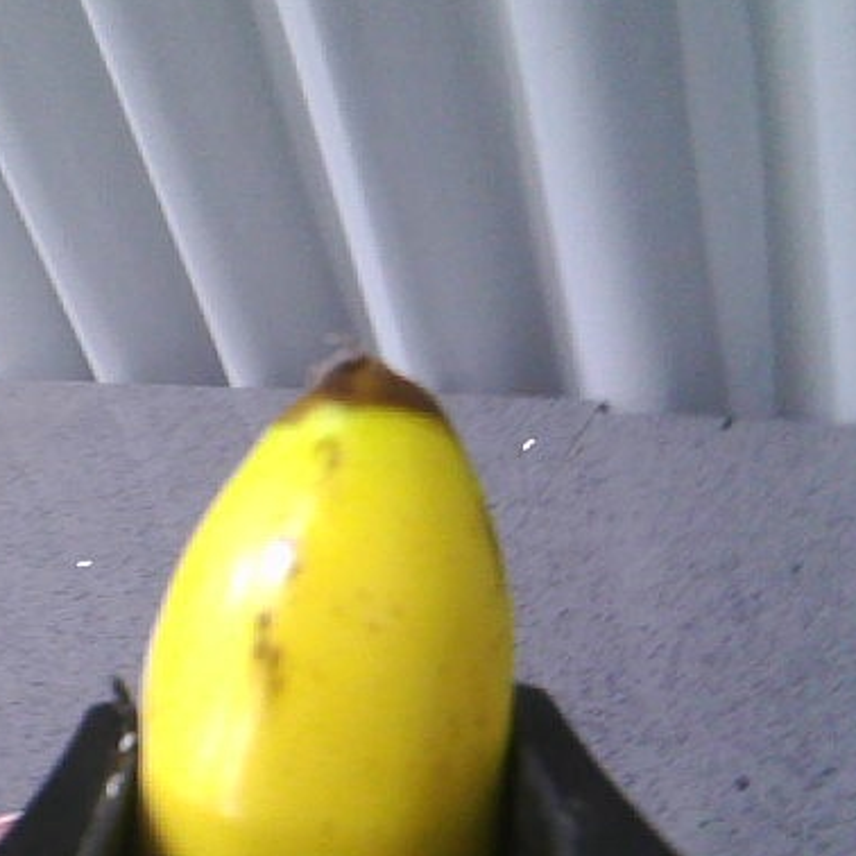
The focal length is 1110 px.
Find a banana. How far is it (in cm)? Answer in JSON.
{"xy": [329, 687], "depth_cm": 8.5}
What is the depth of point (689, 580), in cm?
49.2
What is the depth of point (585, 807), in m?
0.084
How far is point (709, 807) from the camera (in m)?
0.394
